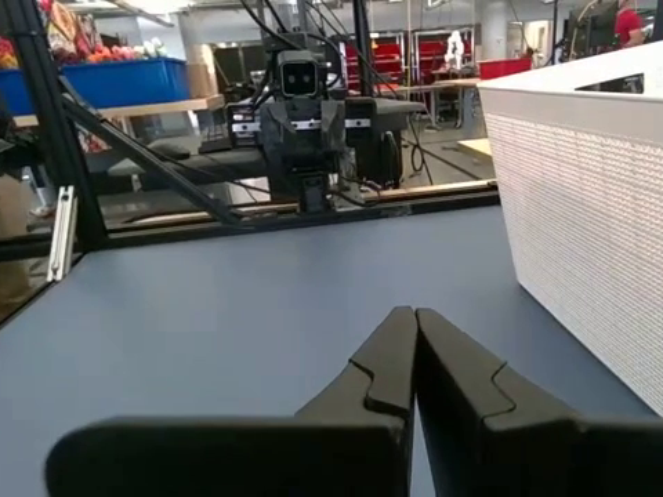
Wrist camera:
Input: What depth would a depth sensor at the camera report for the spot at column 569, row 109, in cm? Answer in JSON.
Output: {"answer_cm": 28.9}
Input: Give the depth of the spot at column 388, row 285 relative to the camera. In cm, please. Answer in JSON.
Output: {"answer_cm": 55.3}
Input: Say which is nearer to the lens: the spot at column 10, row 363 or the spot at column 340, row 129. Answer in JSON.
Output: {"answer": "spot at column 10, row 363"}
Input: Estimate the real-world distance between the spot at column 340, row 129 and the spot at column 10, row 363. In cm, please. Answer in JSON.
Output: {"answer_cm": 45.3}
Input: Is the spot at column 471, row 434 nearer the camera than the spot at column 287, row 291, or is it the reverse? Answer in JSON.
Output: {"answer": "spot at column 471, row 434"}
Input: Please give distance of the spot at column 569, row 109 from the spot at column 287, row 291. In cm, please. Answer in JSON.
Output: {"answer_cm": 38.4}
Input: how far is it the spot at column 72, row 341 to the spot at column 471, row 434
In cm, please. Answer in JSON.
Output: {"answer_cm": 55.4}
